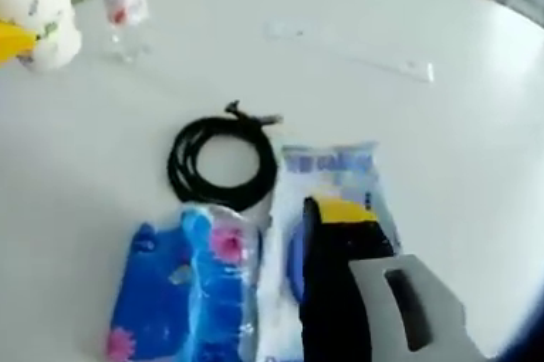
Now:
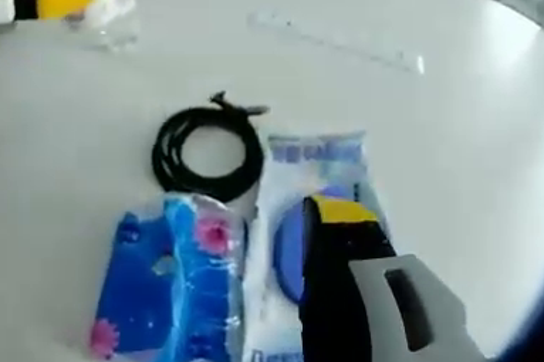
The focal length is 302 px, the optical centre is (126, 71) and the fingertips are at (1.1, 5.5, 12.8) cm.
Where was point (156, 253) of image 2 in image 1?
[174, 263]
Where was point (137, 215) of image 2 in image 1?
[153, 225]
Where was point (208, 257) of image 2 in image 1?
[223, 266]
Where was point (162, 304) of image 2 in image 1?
[178, 313]
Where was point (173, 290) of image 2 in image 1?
[191, 299]
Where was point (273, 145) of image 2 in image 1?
[287, 155]
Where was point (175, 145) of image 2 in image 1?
[190, 154]
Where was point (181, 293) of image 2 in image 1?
[197, 302]
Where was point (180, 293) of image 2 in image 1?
[197, 302]
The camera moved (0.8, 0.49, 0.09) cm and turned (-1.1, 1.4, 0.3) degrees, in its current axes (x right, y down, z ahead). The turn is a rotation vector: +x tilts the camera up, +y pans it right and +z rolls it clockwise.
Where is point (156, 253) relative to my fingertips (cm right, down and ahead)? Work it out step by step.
In image 1: (174, 263)
Lens distortion: too large to triangulate
Depth by eye: about 18.3 cm
Right of the camera: about 2.1 cm
Down from the camera: about 12.8 cm
From the fingertips = (right, down, depth) - fingertips = (2.1, 12.8, 18.3) - (1.1, 5.5, 12.8) = (1.0, 7.3, 5.5) cm
Would closing now pinch that exact spot? no
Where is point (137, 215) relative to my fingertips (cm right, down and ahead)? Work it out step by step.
In image 1: (153, 225)
Lens distortion: too large to triangulate
Depth by eye: about 22.7 cm
Right of the camera: about 0.8 cm
Down from the camera: about 11.8 cm
From the fingertips = (right, down, depth) - fingertips = (0.8, 11.8, 22.7) - (1.1, 5.5, 12.8) = (-0.3, 6.3, 9.9) cm
Would closing now pinch that exact spot? no
